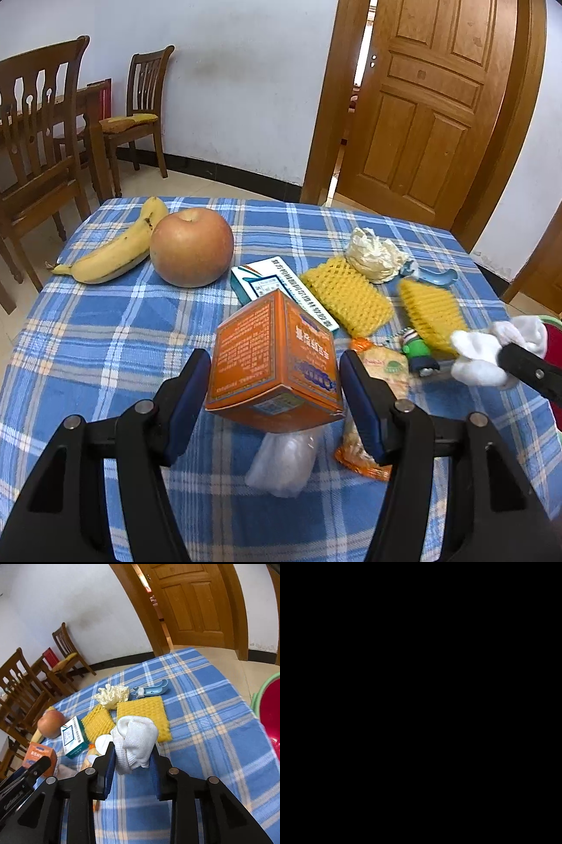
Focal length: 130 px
Prompt: Between point x=42, y=740 and the blue scoop located at x=153, y=691, which is further from where the shot was taken?
Response: Point x=42, y=740

Prompt: I'd like to know which is nearer the camera: the crumpled tissue located at x=112, y=695 or the balled white cloth located at x=133, y=732.
Response: The balled white cloth

Prompt: Tell me which of point x=118, y=621 and point x=42, y=624 is more distant from the lens.
Response: Point x=42, y=624

Prompt: Which one is farther, camera-wise: point x=242, y=716 or point x=36, y=642?
Response: Point x=36, y=642

Prompt: How far back from the lens is point x=232, y=660? [metres] No need to be exact.
Response: 1.01 m

Prompt: What's the camera depth reading for point x=237, y=697? [metres] No need to be exact.
Response: 0.18 m

Prompt: How far apart are point x=232, y=660 and point x=237, y=697 in real space, point to point? [metres] No need to be exact.
Response: 1.19 m

